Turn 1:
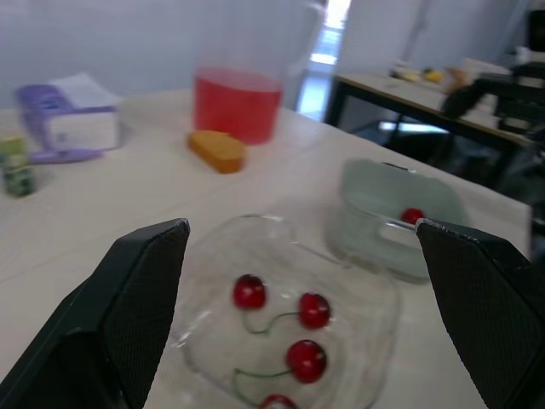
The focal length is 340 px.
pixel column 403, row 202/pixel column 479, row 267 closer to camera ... pixel column 479, row 267
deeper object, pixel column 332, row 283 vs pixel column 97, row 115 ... pixel column 97, row 115
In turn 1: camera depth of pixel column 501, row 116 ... 31.3cm
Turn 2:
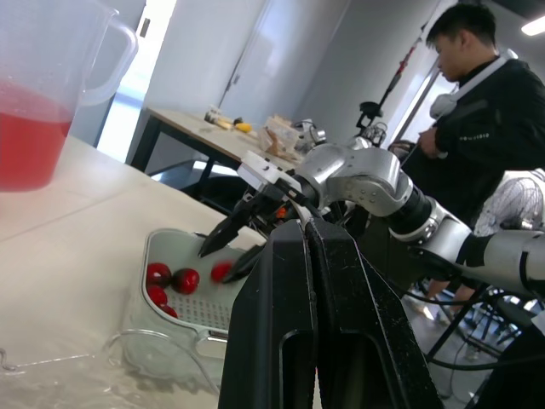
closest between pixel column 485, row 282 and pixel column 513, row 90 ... pixel column 485, row 282
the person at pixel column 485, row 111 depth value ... 92.3cm
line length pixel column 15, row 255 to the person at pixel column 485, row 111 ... 108.4cm
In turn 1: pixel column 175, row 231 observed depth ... 8.9cm
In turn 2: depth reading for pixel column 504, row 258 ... 35.8cm
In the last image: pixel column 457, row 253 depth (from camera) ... 39.5cm
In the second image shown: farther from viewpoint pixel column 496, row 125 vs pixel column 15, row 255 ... pixel column 496, row 125
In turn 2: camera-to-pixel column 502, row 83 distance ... 93.3cm
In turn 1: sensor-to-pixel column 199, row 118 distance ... 60.5cm
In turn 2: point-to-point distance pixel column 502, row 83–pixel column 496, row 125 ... 13.2cm
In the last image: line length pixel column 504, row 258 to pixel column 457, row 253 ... 4.8cm
